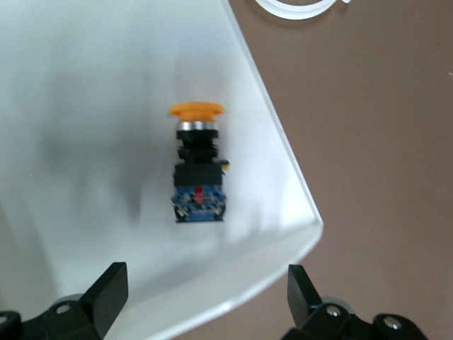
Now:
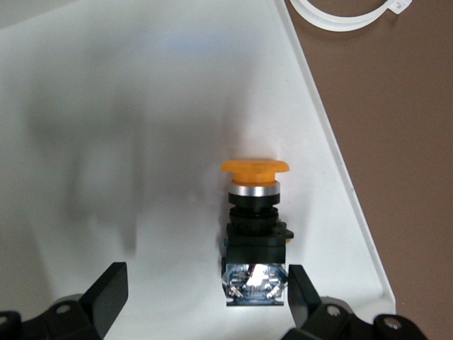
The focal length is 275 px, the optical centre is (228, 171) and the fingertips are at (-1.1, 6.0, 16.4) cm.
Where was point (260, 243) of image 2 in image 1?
[200, 168]
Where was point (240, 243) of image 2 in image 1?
[184, 169]
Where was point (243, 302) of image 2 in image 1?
[190, 219]
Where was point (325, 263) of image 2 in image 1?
[264, 196]
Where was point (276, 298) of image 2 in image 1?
[216, 215]
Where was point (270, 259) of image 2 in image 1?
[210, 182]
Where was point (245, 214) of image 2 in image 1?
[188, 146]
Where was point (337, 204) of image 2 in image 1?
[273, 146]
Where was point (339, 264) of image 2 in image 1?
[276, 196]
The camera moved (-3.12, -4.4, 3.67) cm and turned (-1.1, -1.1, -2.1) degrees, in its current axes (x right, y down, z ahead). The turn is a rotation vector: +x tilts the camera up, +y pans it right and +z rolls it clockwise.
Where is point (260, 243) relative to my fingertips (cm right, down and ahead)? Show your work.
Same point in image 1: (200, 168)
Lens distortion: small
Without the rotation = (200, 168) rotated by (1.1, 1.1, 2.1) degrees = (206, 162)
Parallax in y = 162 - 243 = -81 px
Pixels from centre = 162 - 171 = -9 px
Depth = (focal length * move down - pixels from centre * move ahead) / parallax = (275 * (-4.4) - (-9) * 3.67) / (-81) = (-1210 - (-33.03)) / (-81) = -1176.97 / (-81) = 14.5 cm
Right of the camera = (x - centre x) * depth / focal length = (260 - 228) * 14.5 / 275 = 1.7 cm
Down from the camera = (y - centre y) * depth / focal length = (243 - 171) * 14.5 / 275 = 3.8 cm
Offset = (right, down, depth) - fingertips = (1.7, 3.8, 14.5) - (-1.1, 6.0, 16.4) = (2.8, -2.2, -1.9) cm
Between the fingers? no
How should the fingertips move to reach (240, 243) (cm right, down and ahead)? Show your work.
Same point in image 1: (184, 169)
Lens distortion: small
Without the rotation = (184, 169) rotated by (1.1, 1.1, 2.1) degrees = (190, 162)
Parallax in y = 162 - 243 = -81 px
Pixels from centre = 162 - 171 = -9 px
Depth = (focal length * move down - pixels from centre * move ahead) / parallax = (275 * (-4.4) - (-9) * 3.67) / (-81) = (-1210 - (-33.03)) / (-81) = -1176.97 / (-81) = 14.5 cm
Right of the camera = (x - centre x) * depth / focal length = (240 - 228) * 14.5 / 275 = 0.6 cm
Down from the camera = (y - centre y) * depth / focal length = (243 - 171) * 14.5 / 275 = 3.8 cm
Offset = (right, down, depth) - fingertips = (0.6, 3.8, 14.5) - (-1.1, 6.0, 16.4) = (1.7, -2.2, -1.9) cm
Between the fingers? no
